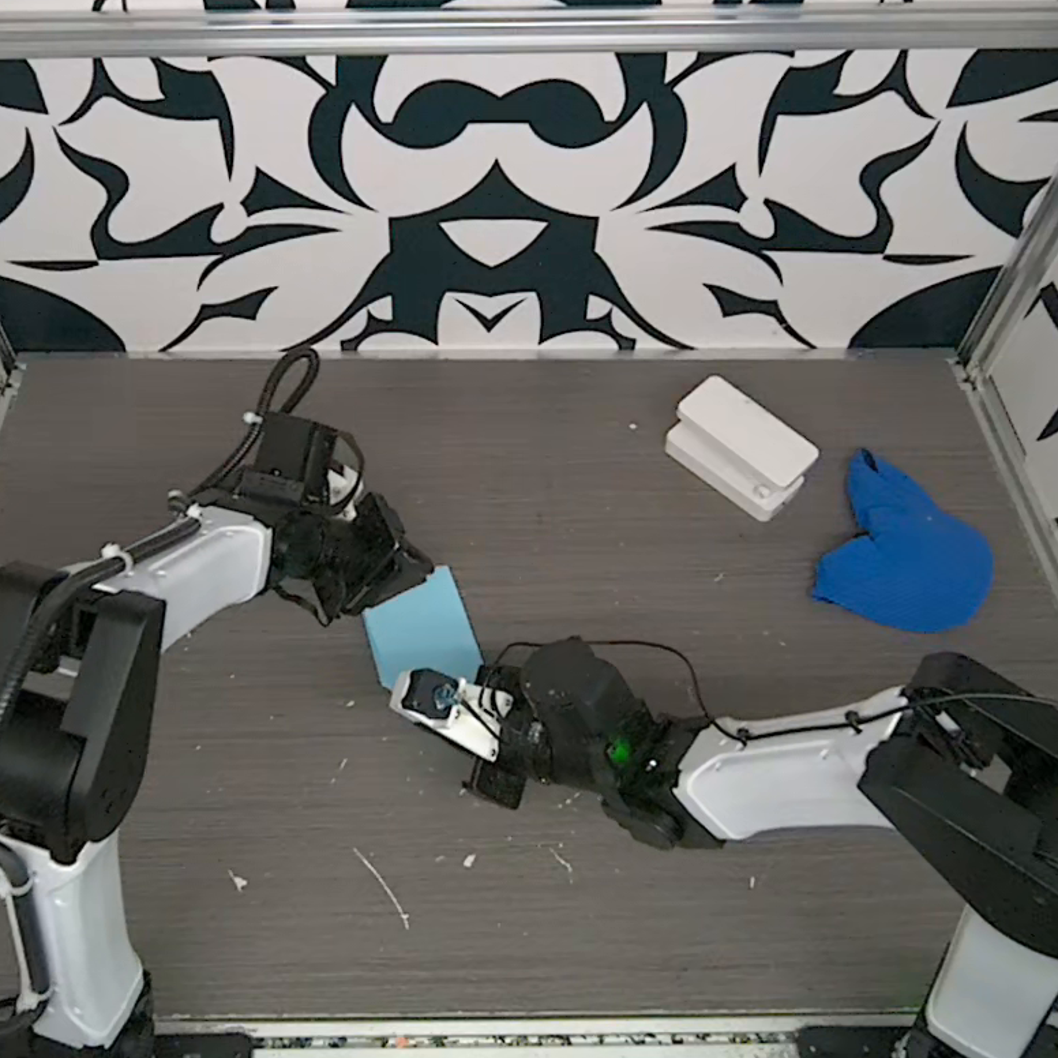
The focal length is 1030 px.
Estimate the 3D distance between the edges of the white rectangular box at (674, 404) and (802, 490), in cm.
15.7
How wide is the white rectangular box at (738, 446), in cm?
11.2
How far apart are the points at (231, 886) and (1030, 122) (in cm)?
106.0
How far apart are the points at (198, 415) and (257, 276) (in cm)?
18.1
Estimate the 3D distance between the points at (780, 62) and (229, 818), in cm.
87.7
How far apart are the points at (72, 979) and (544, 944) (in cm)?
38.2
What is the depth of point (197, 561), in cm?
63.9
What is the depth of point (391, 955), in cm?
82.0
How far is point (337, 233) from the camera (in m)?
1.159
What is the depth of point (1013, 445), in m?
1.227
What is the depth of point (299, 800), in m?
0.898
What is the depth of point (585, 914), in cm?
83.9
